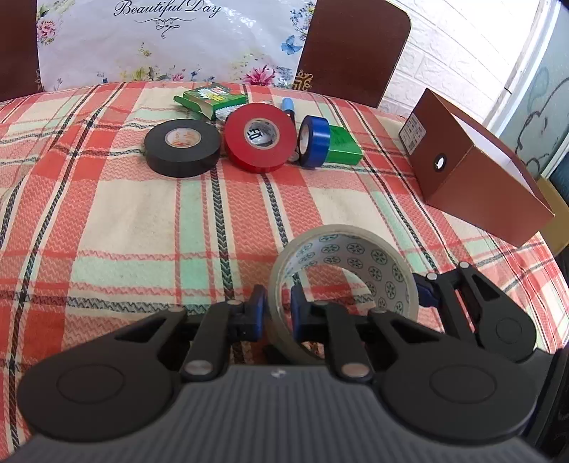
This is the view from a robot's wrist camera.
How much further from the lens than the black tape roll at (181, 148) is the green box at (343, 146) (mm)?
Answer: 79 mm
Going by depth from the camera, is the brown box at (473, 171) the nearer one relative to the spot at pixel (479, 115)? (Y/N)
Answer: Y
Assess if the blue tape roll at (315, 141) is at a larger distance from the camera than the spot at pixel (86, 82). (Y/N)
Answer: N
